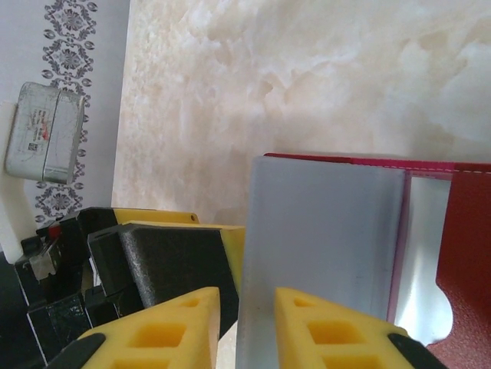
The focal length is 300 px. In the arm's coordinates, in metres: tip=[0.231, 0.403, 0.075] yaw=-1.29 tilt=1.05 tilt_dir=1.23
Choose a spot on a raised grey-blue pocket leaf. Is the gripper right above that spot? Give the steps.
Raised grey-blue pocket leaf: pixel (330, 231)
Where the gripper would land: (258, 299)
Gap right in the image ≈ 0.014 m
Gap up in the image ≈ 0.021 m
Image right, in the arm's axes = (cos(yaw), sin(yaw)) = (cos(-1.29), sin(-1.29)) = (0.277, -0.961)
Image up, in the arm's axes = (-sin(yaw), cos(yaw)) = (0.961, 0.277)
Move = gap right × image right + gap up × image up = 0.014 × (0.277, -0.961) + 0.021 × (0.961, 0.277) = (0.024, -0.008) m
Target = tip + move = (0.231, 0.403) + (0.024, -0.008) = (0.255, 0.395) m
Distance to move = √(0.024² + (-0.008)²) = 0.025 m
Lined up (within 0.02 m)? 0.025 ≥ 0.02, so no
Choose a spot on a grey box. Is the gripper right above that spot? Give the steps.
Grey box: pixel (44, 131)
Where the gripper would land: (258, 299)
Gap right in the image ≈ -0.080 m
Gap up in the image ≈ 0.064 m
Image right, in the arm's axes = (cos(yaw), sin(yaw)) = (cos(-1.29), sin(-1.29)) = (0.277, -0.961)
Image up, in the arm's axes = (-sin(yaw), cos(yaw)) = (0.961, 0.277)
Move = gap right × image right + gap up × image up = -0.080 × (0.277, -0.961) + 0.064 × (0.961, 0.277) = (0.039, 0.095) m
Target = tip + move = (0.231, 0.403) + (0.039, 0.095) = (0.270, 0.498) m
Distance to move = √(0.039² + 0.095²) = 0.103 m
Lined up (within 0.02 m)? 0.103 ≥ 0.02, so no
